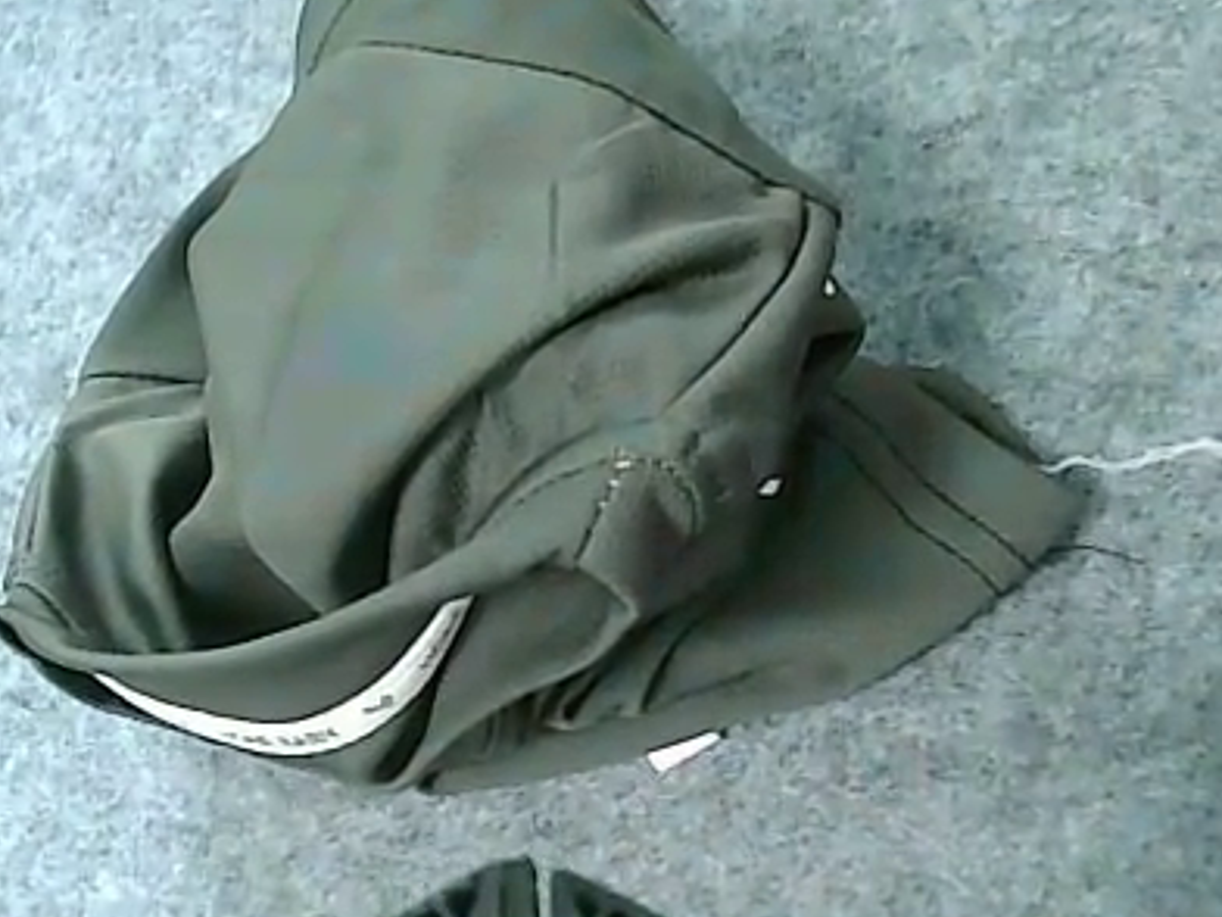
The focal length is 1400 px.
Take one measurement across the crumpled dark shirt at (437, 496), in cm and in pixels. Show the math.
Physical span ≈ 13.2 cm
Edge pixels: (182, 731), (796, 168)
Apparent span = √((796 − 182)² + (731 − 168)²) = 833 px
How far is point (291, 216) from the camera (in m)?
0.216
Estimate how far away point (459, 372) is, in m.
0.194
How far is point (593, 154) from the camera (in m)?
0.197
